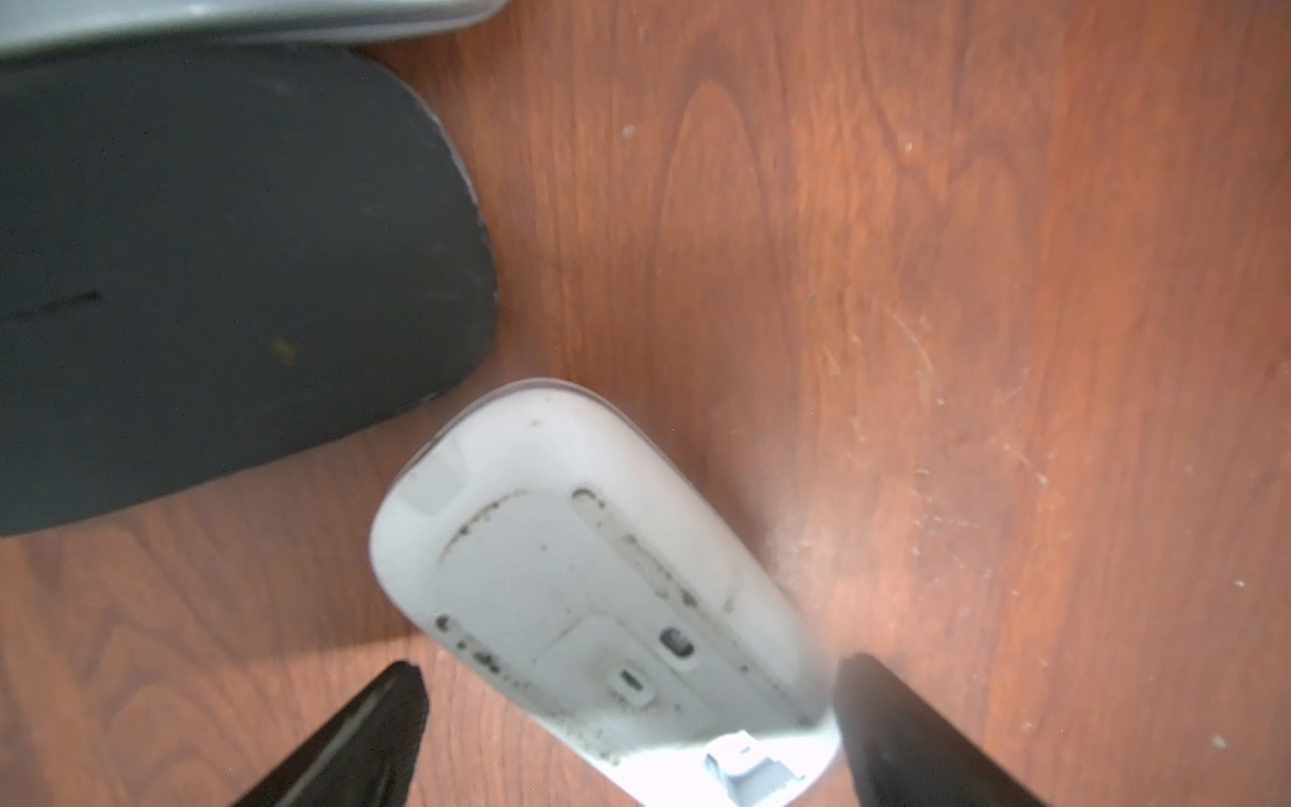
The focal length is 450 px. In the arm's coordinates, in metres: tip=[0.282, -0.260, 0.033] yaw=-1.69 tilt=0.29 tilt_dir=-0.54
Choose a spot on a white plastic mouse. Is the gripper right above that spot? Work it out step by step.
White plastic mouse: pixel (553, 553)
Where the gripper would land: (636, 670)
Gap right in the picture: about -0.016 m
Gap up in the picture: about 0.030 m
Picture right, in the arm's axes = (cos(yaw), sin(yaw)) = (cos(-1.69), sin(-1.69)) = (-0.119, -0.993)
Picture up, in the arm's axes = (-sin(yaw), cos(yaw)) = (0.993, -0.119)
Move = gap right * picture right + gap up * picture up = -0.016 * (-0.119, -0.993) + 0.030 * (0.993, -0.119) = (0.032, 0.012) m
New position = tip + move = (0.282, -0.260) + (0.032, 0.012) = (0.314, -0.248) m
Distance to move = sqrt(0.032^2 + 0.012^2) = 0.034 m
Lined up (within 0.02 m)? 0.034 >= 0.02, so no
